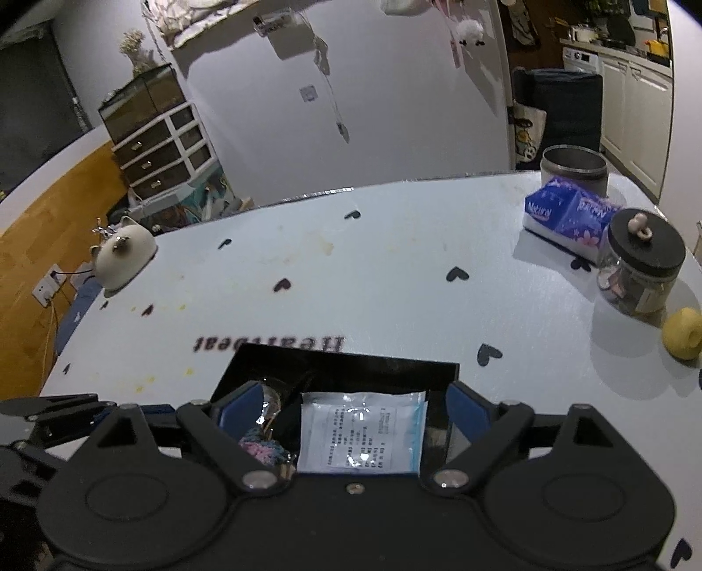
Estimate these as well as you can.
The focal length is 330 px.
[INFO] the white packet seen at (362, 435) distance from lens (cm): 21.3
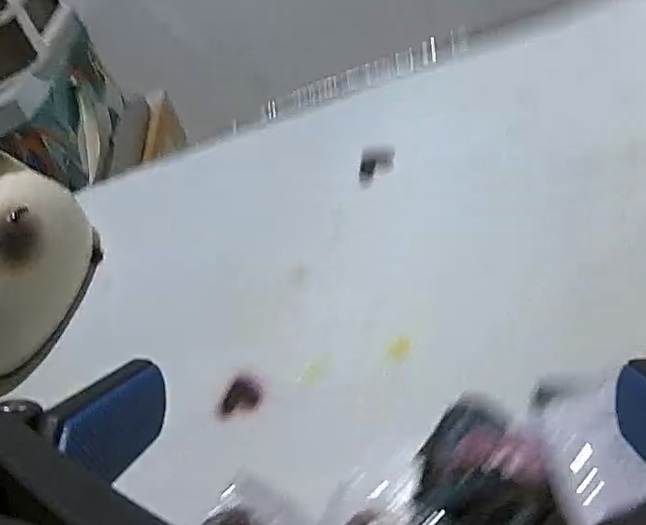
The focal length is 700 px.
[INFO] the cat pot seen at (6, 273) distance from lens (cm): 48.0
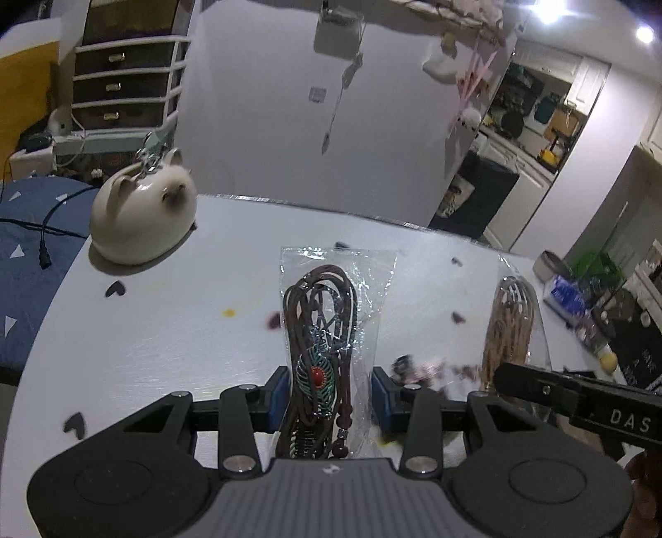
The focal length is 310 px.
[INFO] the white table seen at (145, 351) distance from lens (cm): 28.6
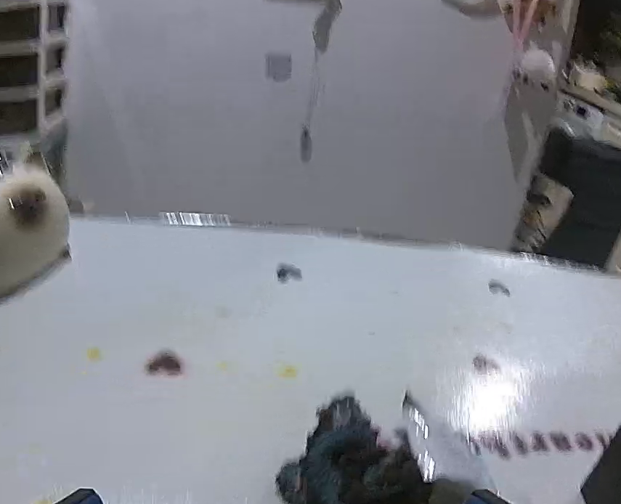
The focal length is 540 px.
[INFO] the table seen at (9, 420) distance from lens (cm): 33.6
